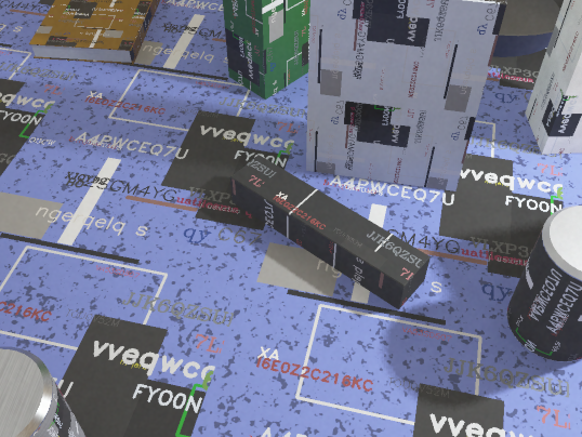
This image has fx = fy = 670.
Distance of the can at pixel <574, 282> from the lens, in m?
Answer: 0.457 m
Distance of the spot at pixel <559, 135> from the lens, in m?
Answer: 0.669 m
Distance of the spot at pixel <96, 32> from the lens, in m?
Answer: 0.795 m
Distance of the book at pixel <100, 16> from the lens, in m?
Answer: 0.817 m
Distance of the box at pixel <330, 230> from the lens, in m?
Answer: 0.573 m
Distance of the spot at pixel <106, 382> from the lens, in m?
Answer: 0.517 m
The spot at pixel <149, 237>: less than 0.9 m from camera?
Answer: Yes
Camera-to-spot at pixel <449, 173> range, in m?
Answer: 0.636 m
